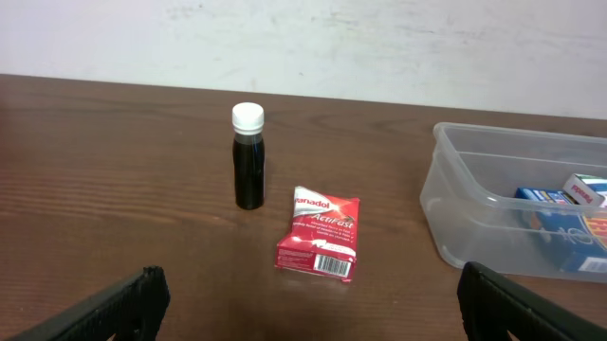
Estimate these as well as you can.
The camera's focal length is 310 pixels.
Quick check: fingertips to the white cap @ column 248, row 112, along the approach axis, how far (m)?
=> 0.208
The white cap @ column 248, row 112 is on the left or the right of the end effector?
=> left
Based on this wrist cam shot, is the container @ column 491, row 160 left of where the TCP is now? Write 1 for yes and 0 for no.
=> 0
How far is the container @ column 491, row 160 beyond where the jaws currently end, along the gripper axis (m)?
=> 0.236
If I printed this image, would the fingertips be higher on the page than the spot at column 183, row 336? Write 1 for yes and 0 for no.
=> 1
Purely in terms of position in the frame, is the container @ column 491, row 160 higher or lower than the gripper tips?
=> higher
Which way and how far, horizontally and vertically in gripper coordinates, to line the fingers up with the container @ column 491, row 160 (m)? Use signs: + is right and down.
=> 0.204, 0.065
